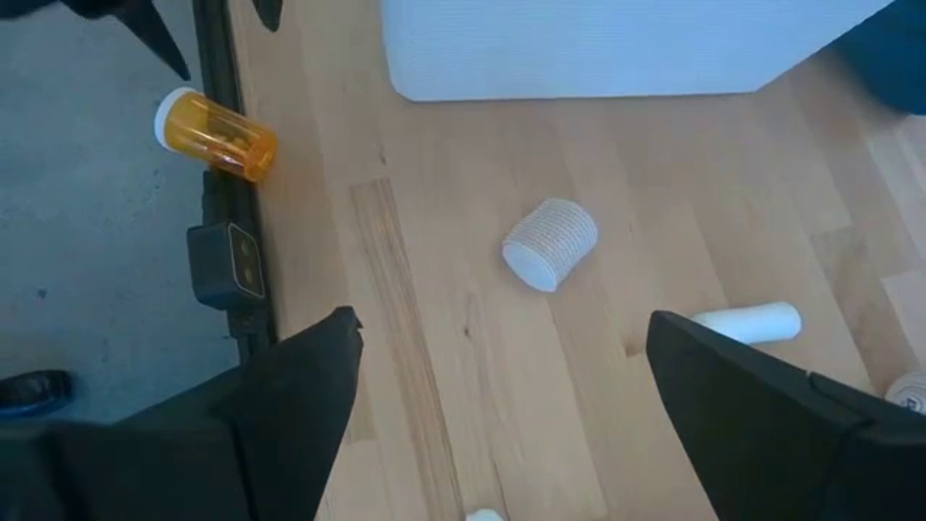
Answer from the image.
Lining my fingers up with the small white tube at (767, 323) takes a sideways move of 0.21 m right.
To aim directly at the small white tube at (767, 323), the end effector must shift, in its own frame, down.
